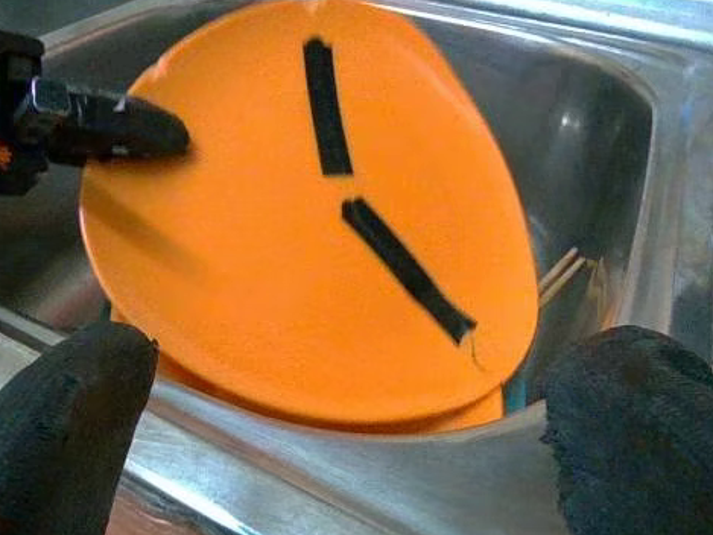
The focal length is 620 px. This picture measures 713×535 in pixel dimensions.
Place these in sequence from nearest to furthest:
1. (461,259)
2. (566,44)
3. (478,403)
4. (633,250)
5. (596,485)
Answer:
1. (596,485)
2. (633,250)
3. (478,403)
4. (461,259)
5. (566,44)

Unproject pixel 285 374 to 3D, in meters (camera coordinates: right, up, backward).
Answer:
(-0.032, -0.047, -0.264)

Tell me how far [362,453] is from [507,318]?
180 mm

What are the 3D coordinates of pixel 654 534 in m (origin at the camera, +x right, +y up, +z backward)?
(0.036, -0.032, -0.075)

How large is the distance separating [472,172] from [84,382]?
0.990ft

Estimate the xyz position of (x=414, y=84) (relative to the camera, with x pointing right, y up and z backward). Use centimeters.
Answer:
(3.2, 10.5, -36.0)

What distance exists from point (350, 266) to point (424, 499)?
6.80 inches

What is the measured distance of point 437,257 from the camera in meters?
0.330

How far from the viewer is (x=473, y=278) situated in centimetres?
32.9

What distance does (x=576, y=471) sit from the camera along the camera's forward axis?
9.2 cm

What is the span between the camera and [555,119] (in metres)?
0.433

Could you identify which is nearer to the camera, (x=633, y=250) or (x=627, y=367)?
(x=627, y=367)

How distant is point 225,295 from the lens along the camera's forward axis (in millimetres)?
280

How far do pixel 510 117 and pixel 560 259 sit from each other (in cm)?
11.2

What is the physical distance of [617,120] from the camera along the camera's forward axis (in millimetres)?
387

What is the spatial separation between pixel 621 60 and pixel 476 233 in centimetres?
17.0

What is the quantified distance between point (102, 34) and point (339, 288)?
259 mm

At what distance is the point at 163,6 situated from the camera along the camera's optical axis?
17.83 inches

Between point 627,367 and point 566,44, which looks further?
point 566,44

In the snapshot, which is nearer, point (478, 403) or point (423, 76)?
point (478, 403)

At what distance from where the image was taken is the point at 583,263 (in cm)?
36.4

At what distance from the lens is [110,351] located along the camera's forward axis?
88 mm

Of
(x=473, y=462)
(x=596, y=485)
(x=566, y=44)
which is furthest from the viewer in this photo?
(x=566, y=44)
